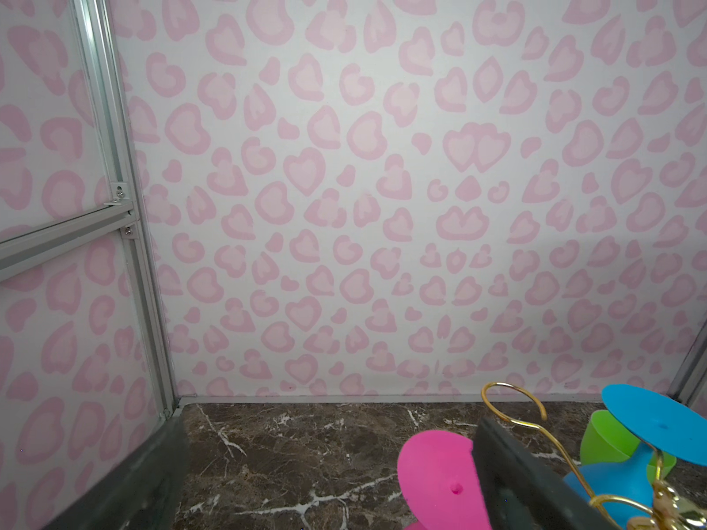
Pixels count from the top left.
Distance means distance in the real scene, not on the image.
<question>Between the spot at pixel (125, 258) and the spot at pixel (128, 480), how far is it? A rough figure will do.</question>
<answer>55 cm</answer>
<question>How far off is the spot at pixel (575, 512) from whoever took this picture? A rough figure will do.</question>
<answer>6 cm</answer>
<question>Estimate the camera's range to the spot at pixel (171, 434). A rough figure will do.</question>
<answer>8 cm</answer>
